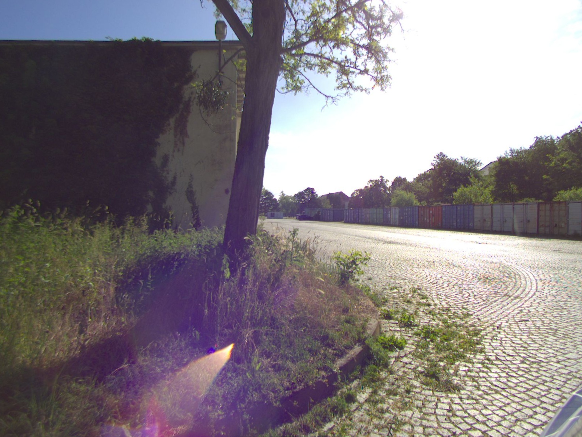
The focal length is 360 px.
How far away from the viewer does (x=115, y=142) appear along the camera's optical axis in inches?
350

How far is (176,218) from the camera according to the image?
9.37 meters

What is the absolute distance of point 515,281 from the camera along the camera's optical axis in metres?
8.29

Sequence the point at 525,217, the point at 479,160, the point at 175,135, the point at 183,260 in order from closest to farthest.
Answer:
the point at 183,260
the point at 175,135
the point at 525,217
the point at 479,160

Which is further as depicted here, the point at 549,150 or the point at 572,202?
the point at 549,150

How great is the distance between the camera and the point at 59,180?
869cm

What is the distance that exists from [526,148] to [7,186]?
6243cm

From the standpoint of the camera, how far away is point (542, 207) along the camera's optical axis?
91.8 ft

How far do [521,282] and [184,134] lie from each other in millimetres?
8811

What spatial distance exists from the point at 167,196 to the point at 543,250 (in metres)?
16.1

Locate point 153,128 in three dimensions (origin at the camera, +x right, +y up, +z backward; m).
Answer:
(-3.45, 2.18, -9.06)

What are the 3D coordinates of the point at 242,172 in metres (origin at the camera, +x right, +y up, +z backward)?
(-0.66, 0.61, -4.92)

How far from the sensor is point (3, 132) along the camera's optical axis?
832 cm

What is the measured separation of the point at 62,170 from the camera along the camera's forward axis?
8759mm

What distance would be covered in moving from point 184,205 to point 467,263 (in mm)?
8506

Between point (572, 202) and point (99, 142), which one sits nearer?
point (99, 142)

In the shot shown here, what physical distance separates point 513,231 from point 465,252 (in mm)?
18994

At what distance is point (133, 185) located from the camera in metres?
9.11

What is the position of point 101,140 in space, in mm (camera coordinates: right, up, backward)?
(-4544, 1806, -8673)

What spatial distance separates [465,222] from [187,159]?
3429cm

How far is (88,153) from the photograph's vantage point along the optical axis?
8804mm

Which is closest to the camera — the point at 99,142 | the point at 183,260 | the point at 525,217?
the point at 183,260

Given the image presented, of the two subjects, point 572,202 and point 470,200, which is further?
point 470,200
